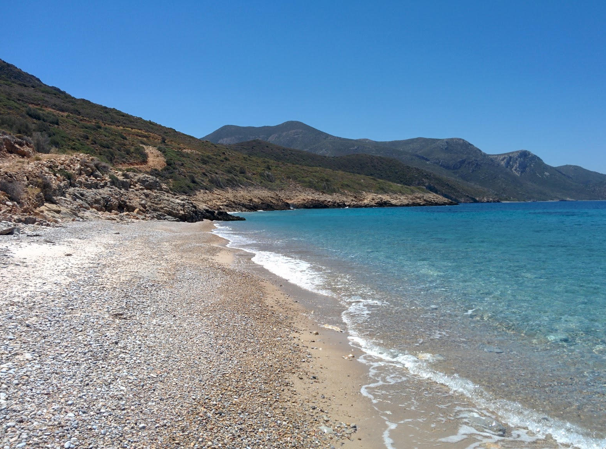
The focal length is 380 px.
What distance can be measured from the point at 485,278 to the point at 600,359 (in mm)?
6939

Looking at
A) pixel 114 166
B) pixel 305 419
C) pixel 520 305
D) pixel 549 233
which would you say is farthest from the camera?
pixel 114 166

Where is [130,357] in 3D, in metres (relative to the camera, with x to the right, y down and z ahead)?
(-2.49, 1.92, 5.56)

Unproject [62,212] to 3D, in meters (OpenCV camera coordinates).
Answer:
(-14.30, -0.69, 22.89)

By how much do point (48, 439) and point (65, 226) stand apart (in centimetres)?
1786

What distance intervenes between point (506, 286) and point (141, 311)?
1095cm

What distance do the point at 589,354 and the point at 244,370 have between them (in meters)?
6.42

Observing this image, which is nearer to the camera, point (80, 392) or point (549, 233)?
point (80, 392)

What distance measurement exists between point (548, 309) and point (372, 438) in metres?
7.79

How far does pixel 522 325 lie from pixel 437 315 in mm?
1858

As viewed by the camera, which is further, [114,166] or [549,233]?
[114,166]

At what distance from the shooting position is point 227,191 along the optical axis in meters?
61.2

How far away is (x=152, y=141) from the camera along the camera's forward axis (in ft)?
214

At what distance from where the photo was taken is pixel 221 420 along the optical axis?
14.1 ft

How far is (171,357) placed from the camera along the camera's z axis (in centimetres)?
582

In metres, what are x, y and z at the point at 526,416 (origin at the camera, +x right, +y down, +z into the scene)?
(3.01, 2.58, 5.15)

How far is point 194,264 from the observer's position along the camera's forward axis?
1416 centimetres

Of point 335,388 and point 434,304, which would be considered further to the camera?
point 434,304

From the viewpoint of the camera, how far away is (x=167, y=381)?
16.4 ft

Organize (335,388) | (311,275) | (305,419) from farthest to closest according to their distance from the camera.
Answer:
1. (311,275)
2. (335,388)
3. (305,419)

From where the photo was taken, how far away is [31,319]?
624cm

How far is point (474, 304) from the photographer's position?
1041 centimetres

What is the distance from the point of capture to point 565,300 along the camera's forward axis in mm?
10793
